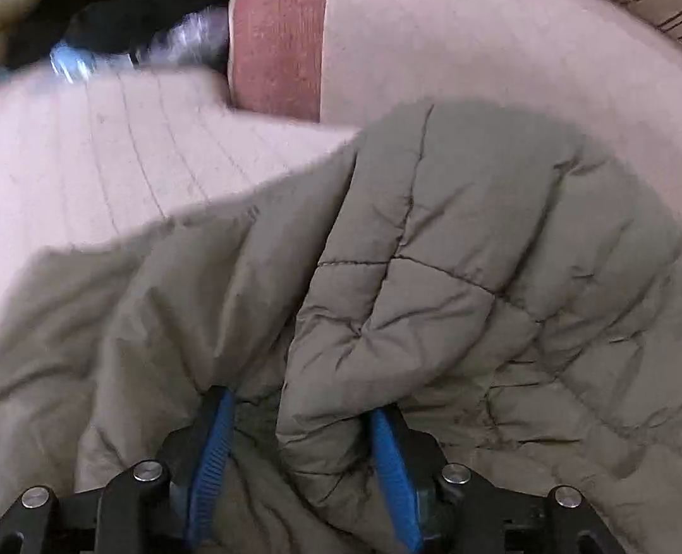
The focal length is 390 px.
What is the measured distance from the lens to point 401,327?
3.98 inches

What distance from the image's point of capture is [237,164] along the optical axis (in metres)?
0.288

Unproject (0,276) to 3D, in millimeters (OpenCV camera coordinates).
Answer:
(-225, -4, 186)

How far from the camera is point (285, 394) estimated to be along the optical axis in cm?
10.5

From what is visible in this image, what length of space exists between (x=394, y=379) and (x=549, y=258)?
0.064 meters

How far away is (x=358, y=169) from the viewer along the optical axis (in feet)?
0.385

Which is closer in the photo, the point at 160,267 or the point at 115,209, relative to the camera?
the point at 160,267

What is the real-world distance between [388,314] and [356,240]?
0.023 metres

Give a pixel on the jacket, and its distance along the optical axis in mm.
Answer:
[493, 272], 103 mm

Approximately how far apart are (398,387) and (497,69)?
0.326 meters

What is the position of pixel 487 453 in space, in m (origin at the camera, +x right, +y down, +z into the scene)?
(0.050, 0.058, 0.114)

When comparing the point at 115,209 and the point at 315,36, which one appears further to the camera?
the point at 315,36

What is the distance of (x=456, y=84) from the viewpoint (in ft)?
1.033

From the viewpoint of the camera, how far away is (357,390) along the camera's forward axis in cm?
9.7

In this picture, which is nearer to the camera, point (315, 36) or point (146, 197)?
point (146, 197)

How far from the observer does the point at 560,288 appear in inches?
4.39

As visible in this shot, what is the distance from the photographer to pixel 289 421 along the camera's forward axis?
4.01 inches

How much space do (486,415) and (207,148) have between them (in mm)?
280
